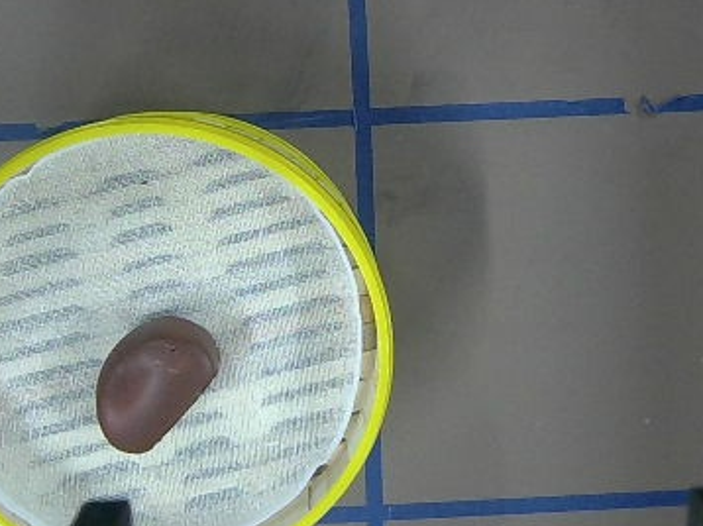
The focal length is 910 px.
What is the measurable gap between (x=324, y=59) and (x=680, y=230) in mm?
234

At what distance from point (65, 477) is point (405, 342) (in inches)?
8.03

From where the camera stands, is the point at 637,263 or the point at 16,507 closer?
the point at 16,507

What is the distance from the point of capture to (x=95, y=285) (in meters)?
0.45

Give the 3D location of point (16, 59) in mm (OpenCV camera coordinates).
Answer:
(-194, -118, 515)

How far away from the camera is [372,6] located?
51.5cm

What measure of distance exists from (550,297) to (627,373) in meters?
0.07

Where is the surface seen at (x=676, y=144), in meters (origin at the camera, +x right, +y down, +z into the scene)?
(0.192, -0.070, 0.534)

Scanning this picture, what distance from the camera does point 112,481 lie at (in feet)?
1.54

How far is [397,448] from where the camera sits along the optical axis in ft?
1.84

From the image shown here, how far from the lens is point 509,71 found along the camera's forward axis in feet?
1.72

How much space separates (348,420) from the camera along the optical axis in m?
0.45

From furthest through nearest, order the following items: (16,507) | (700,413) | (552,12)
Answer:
(700,413), (552,12), (16,507)

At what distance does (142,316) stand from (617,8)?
319 millimetres

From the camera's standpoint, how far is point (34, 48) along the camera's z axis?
0.52 m

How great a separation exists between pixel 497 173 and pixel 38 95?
27.3cm

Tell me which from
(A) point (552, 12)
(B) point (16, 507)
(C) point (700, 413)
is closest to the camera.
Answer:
(B) point (16, 507)

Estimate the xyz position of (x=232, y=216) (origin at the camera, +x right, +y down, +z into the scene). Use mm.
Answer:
(-59, -23, 448)

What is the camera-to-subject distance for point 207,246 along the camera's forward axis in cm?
45.0

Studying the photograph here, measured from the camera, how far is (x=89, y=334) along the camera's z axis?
0.46 m

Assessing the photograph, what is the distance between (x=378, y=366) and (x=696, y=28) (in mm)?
277

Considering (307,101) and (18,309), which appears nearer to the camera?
(18,309)

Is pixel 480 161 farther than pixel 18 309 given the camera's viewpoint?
Yes
